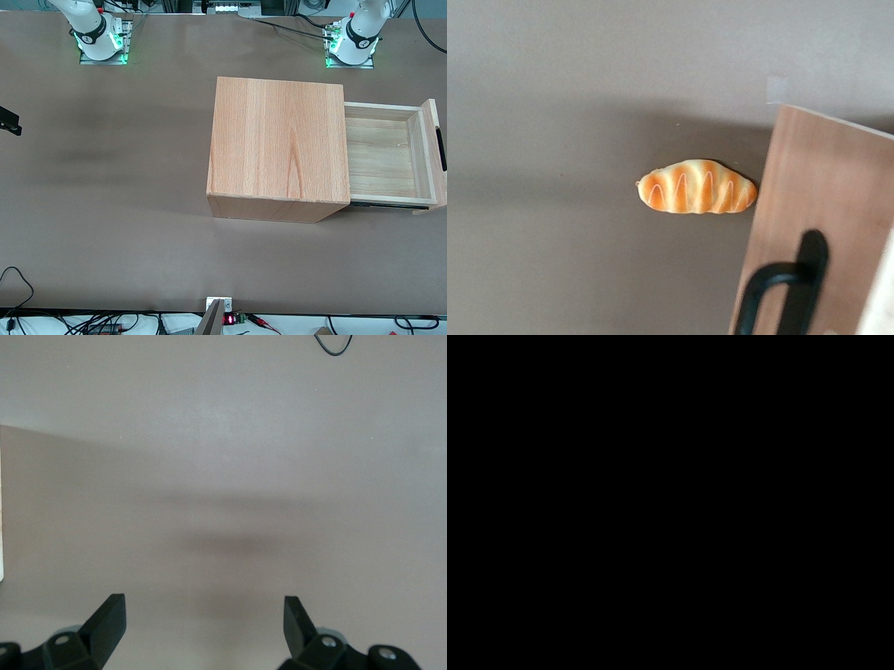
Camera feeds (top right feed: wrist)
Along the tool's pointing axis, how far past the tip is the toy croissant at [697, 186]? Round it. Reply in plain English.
Approximately 26 centimeters.
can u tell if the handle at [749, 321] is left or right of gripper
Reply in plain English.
Right!
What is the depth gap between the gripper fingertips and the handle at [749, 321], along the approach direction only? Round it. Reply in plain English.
I'd say 4 centimeters.
